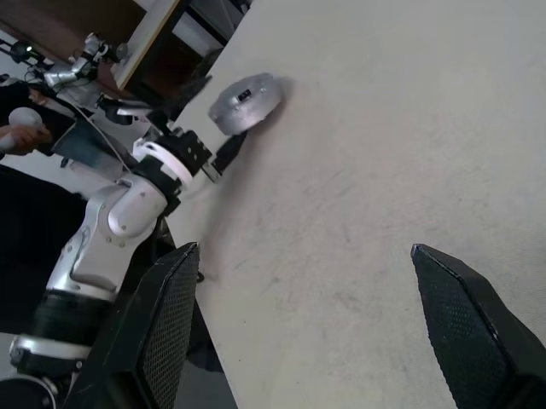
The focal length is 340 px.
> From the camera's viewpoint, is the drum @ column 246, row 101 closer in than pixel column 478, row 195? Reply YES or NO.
NO
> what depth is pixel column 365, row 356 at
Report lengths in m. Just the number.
0.20
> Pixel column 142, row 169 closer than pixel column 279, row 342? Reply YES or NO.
NO
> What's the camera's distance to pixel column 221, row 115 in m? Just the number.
0.40
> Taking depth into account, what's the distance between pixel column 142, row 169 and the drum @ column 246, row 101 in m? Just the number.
0.14
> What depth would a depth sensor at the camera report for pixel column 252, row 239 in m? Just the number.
0.34
